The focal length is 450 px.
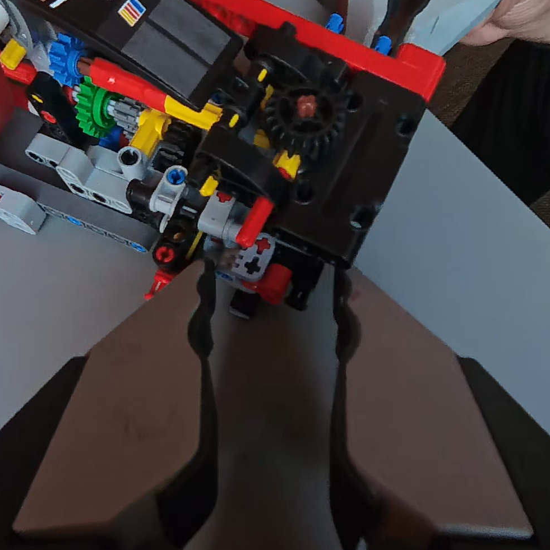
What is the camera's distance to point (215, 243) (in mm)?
135

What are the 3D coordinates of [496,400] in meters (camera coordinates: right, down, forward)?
(0.041, 0.024, 0.081)

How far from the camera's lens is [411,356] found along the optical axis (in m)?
0.09

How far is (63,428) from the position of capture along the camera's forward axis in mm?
75

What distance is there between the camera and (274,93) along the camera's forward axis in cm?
12.6

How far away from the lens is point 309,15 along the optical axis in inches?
7.91

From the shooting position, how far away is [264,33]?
128 mm

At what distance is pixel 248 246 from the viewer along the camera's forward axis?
0.386 feet

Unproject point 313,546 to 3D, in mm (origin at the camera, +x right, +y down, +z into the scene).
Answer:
(12, 84, 131)

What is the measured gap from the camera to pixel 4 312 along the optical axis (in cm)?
15.2

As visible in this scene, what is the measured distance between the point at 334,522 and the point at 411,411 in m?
0.07

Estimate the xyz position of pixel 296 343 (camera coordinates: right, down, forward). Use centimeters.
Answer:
(0.7, 2.4, 15.3)

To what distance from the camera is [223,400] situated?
145mm
